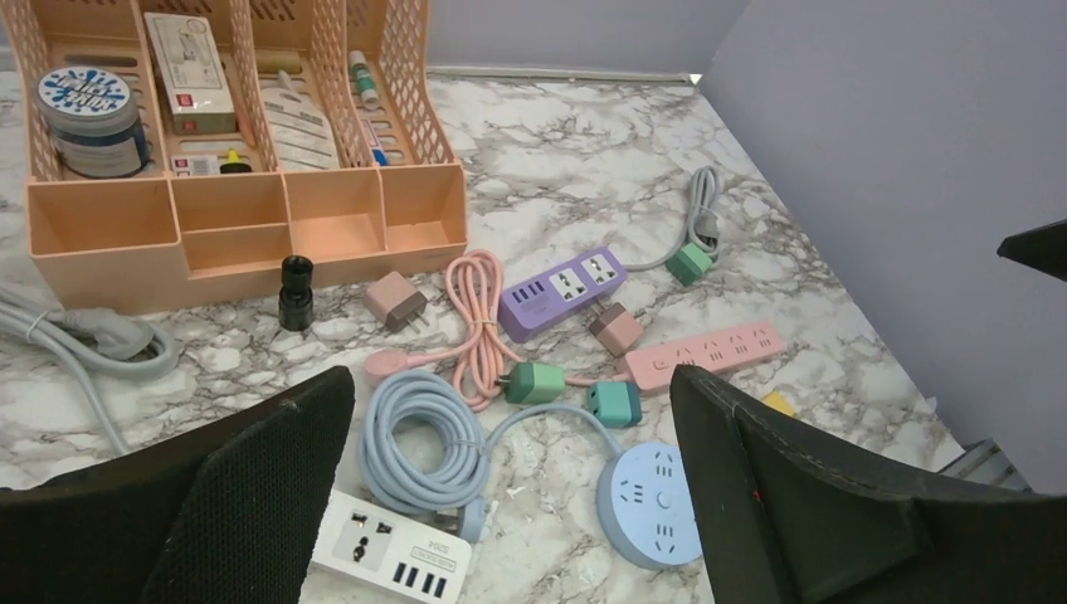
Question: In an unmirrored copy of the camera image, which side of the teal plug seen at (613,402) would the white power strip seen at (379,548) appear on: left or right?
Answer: left

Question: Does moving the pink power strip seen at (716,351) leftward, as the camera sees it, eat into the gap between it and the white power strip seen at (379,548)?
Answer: yes

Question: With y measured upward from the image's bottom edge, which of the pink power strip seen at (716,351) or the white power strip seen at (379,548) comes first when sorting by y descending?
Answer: the pink power strip

